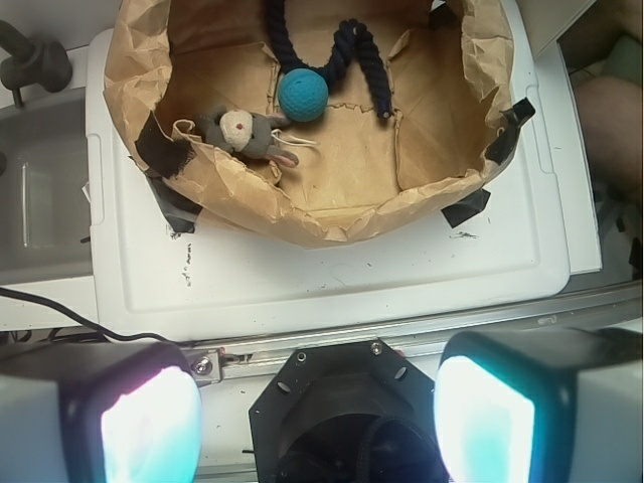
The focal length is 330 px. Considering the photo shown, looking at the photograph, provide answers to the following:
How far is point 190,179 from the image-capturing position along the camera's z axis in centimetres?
17.6

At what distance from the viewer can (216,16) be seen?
274mm

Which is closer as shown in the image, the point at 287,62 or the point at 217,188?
the point at 217,188

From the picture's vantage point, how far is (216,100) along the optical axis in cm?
29.1

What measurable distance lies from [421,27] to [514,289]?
247mm

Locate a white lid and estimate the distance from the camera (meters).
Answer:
[332,273], 0.280 meters

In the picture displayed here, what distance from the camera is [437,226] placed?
0.918 ft

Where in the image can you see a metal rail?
(501,323)

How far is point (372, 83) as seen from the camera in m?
0.285

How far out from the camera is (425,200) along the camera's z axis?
0.160 metres

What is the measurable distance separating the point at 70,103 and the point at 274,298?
278 millimetres

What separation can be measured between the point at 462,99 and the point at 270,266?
0.222 m

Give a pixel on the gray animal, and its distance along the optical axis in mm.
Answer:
(247, 132), 250 mm

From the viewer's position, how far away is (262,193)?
164mm

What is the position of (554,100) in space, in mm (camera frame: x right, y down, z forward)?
(229, -134, 285)

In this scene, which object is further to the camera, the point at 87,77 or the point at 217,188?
the point at 87,77

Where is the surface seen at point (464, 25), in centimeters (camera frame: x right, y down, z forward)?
(9.7, -13.6, 19.3)

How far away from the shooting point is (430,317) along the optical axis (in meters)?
0.276

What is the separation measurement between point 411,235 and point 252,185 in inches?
6.48

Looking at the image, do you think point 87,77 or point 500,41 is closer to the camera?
point 500,41

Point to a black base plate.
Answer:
(347, 404)
